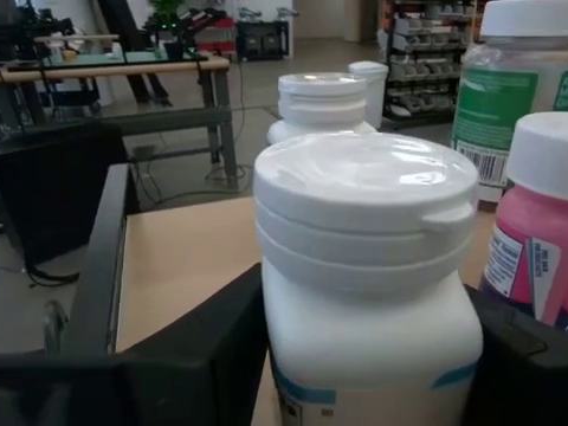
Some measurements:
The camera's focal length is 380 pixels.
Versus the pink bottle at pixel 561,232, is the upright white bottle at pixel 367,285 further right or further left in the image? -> left
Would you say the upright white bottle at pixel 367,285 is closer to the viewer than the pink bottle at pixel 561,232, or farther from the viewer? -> closer
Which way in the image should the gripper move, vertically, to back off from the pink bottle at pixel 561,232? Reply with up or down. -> down
